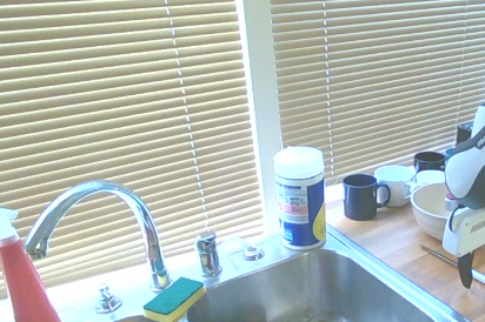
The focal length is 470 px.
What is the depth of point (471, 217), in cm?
77.6
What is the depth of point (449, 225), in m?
0.775
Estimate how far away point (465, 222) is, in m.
0.771
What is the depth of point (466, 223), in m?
0.773
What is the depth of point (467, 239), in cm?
79.1
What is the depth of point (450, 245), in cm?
79.0
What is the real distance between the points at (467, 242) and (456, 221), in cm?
4.9
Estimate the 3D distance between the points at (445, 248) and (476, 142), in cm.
24.3
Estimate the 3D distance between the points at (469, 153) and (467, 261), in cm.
26.5
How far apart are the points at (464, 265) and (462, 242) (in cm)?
7.4
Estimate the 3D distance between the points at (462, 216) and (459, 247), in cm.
5.3
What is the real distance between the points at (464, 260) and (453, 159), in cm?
24.4
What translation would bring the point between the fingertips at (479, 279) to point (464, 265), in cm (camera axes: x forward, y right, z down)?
-5.7, -4.8, -3.7
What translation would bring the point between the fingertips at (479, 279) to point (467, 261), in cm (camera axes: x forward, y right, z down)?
-6.6, -4.5, -4.5
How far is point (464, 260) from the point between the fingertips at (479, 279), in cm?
9.3
